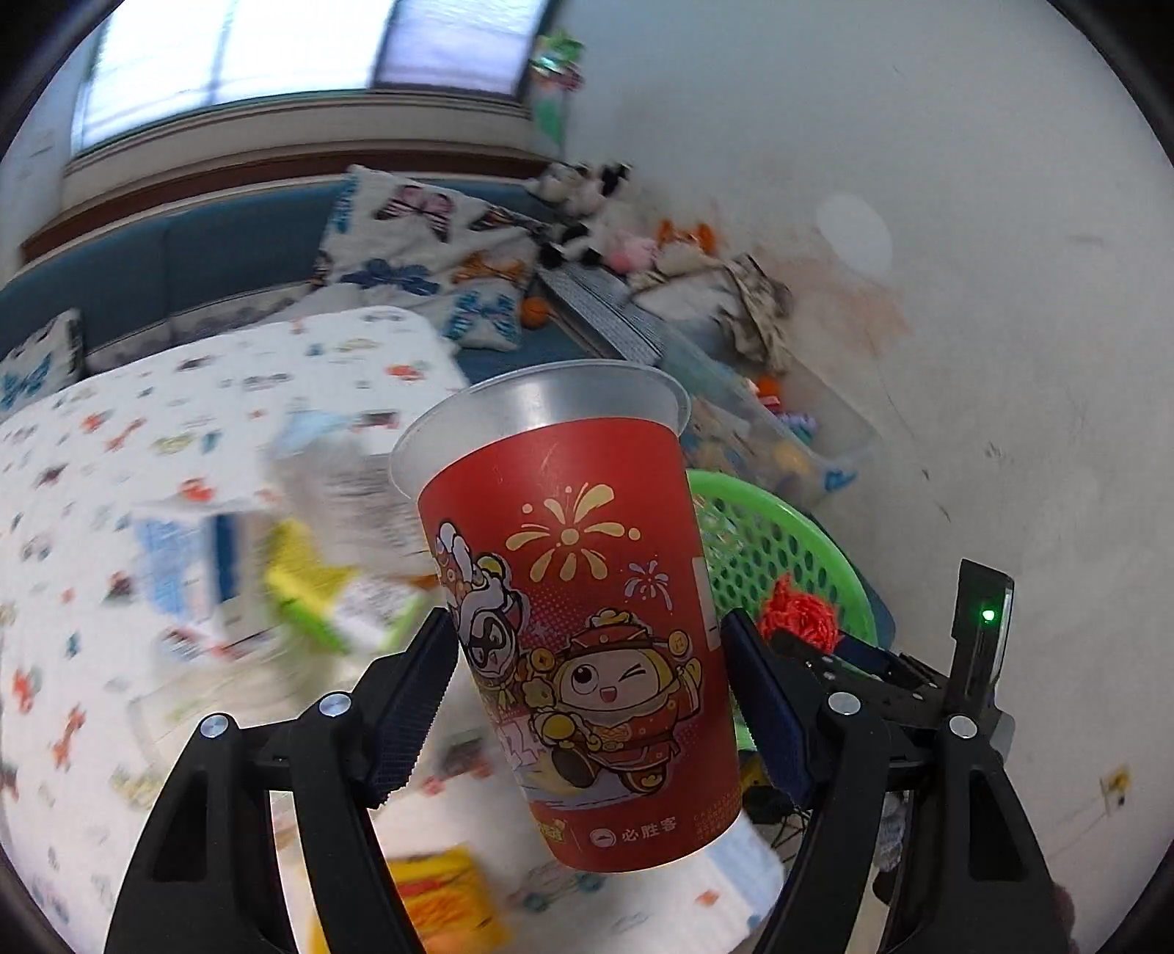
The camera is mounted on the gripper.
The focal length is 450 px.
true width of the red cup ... 57 millimetres
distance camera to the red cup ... 84 millimetres
